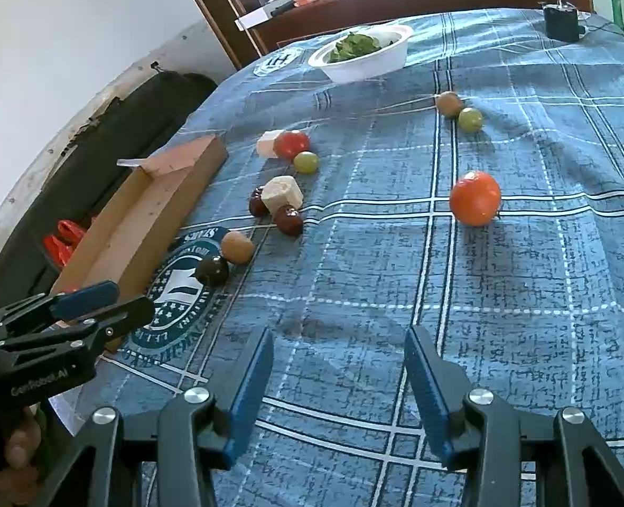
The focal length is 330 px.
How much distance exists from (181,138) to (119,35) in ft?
4.114

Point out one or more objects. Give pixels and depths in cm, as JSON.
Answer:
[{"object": "lone orange", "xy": [475, 198], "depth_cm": 16.8}]

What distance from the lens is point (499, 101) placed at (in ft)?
0.816

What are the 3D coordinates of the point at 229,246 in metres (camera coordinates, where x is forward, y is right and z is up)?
(0.250, -0.065, 0.005)

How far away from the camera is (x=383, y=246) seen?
20.7cm

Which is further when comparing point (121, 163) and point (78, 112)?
point (78, 112)

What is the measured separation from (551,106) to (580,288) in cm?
19.5

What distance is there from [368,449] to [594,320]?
0.423ft

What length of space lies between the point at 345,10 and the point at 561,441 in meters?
1.047

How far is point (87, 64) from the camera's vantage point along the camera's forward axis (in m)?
1.050

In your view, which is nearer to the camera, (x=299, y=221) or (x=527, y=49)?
(x=299, y=221)

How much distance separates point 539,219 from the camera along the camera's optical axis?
163mm

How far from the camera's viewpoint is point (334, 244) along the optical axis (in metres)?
0.225

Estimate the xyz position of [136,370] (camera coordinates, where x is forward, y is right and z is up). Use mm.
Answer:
(233, -149, -97)

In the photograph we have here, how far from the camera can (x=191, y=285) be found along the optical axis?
0.884ft

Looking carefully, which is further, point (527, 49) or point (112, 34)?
point (112, 34)

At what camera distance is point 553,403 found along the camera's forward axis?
4.09 inches

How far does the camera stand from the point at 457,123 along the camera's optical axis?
25.7cm
